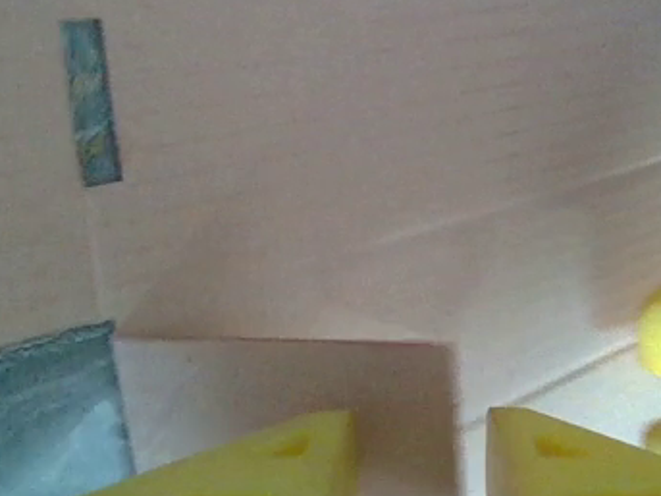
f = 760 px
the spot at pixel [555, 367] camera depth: 6.1 inches
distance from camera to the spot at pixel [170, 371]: 4.1 inches
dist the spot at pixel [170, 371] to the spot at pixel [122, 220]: 0.8 inches
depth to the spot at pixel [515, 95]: 5.0 inches
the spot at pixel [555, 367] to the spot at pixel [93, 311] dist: 3.7 inches
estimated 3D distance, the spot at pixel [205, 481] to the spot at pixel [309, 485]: 0.4 inches
